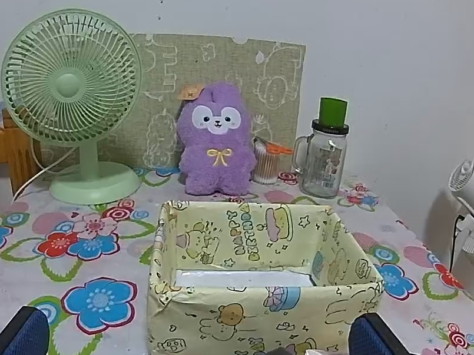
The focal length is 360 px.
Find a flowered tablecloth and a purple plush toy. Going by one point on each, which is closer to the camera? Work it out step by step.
Flowered tablecloth: at (88, 302), depth ≈ 38.3 cm
Purple plush toy: at (215, 140), depth ≈ 63.8 cm
Compare the depths: 38.3 < 63.8
Answer: flowered tablecloth
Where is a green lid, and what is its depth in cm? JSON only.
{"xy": [332, 112], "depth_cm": 60.7}
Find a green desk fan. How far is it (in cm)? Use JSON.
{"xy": [73, 102], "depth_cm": 48.8}
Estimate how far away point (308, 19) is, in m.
0.653
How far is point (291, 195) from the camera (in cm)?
67.0
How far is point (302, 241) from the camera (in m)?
0.411
